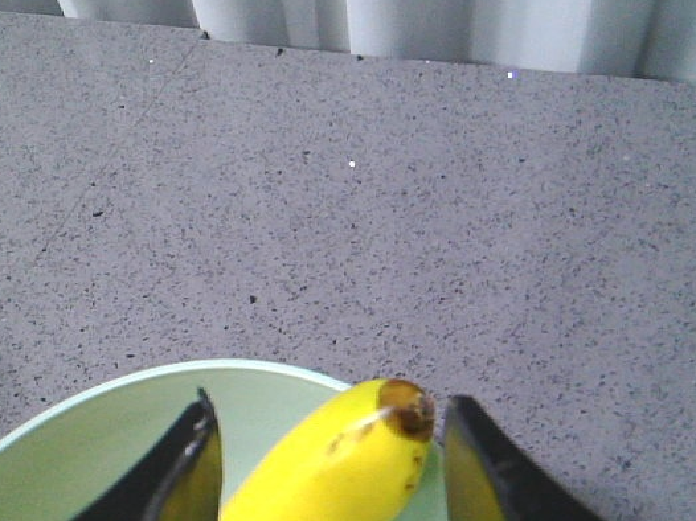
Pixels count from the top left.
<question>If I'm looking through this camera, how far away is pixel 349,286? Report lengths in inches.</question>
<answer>around 13.9 in</answer>
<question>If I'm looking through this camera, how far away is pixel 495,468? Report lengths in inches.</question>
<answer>around 3.4 in</answer>
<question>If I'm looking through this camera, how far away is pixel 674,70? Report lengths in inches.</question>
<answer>around 18.0 in</answer>
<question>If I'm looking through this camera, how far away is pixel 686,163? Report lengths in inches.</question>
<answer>around 15.4 in</answer>
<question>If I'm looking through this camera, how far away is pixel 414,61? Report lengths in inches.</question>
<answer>around 18.9 in</answer>
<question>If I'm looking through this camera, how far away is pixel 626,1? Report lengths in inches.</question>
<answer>around 16.3 in</answer>
